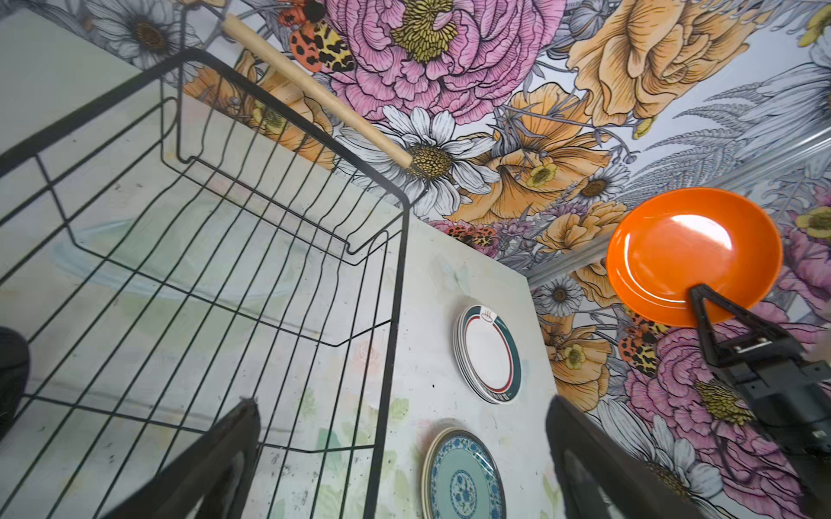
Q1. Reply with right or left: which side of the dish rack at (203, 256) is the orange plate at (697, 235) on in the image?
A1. Right

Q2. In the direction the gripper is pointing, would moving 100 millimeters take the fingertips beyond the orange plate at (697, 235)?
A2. No

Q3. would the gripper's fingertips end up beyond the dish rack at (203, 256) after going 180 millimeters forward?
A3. No

